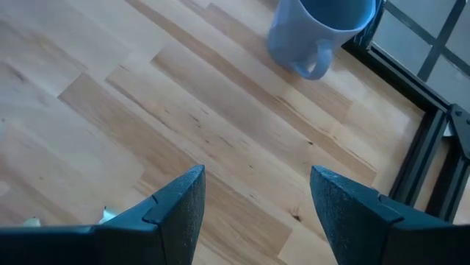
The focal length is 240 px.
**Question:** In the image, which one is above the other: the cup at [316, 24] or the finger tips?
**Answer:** the cup at [316, 24]

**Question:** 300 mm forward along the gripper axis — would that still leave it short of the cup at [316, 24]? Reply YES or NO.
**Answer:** NO

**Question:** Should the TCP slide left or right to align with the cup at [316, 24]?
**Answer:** right

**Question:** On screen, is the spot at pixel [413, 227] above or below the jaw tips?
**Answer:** below

